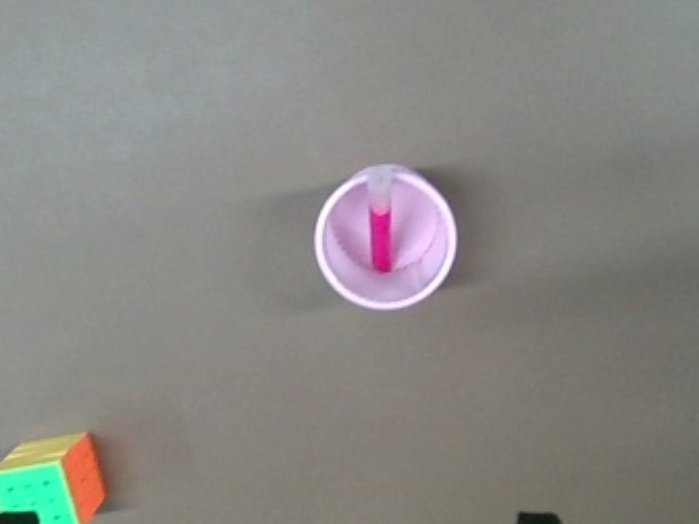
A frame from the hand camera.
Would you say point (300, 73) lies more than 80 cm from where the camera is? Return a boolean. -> false
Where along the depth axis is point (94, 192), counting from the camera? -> 62.6 cm
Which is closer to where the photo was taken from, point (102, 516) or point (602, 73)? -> point (602, 73)
